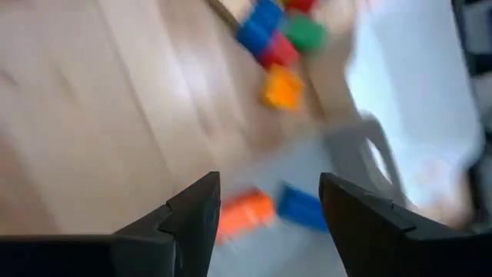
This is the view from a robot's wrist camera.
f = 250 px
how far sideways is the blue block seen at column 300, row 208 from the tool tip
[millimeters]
42 mm to the right

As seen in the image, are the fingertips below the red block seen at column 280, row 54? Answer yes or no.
yes

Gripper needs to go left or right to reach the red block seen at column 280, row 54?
right

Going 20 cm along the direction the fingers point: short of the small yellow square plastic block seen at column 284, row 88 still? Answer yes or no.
no

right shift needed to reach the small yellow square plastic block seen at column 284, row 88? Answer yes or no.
yes

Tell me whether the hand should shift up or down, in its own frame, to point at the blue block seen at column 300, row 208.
down

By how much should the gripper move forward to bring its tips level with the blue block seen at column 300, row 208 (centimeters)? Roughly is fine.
around 12 cm

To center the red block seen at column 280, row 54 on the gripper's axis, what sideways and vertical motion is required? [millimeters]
21 mm to the right; 48 mm up

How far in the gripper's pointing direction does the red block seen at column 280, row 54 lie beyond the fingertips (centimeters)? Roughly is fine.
around 17 cm

